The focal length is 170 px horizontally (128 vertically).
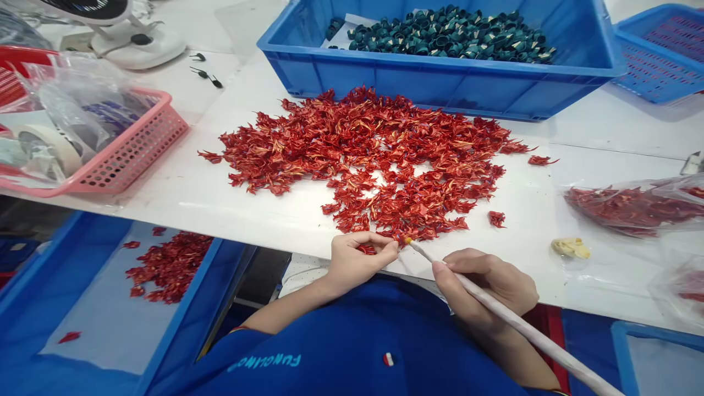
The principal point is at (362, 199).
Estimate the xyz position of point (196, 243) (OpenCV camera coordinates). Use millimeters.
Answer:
(-474, 167, 492)

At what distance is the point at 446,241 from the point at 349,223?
0.543 feet

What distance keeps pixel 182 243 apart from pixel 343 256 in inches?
22.32

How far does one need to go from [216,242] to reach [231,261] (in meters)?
0.11

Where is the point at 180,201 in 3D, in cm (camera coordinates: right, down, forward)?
(-36.8, 0.7, 34.9)

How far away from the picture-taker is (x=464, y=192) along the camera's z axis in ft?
0.97

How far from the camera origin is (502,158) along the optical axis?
1.121ft

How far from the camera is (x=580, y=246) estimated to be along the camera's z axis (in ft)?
0.85

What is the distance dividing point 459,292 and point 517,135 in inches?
16.86

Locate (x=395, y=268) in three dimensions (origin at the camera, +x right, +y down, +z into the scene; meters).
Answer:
(0.054, 0.146, 0.273)

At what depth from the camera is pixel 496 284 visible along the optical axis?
0.14 meters

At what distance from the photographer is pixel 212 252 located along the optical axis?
0.40m

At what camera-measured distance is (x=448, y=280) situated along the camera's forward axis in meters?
0.15

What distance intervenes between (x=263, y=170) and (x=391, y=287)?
14.85 inches

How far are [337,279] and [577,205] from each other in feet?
1.37

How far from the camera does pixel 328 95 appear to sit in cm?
38.1

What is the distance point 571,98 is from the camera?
31.1cm

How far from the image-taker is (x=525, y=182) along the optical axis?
0.32 meters
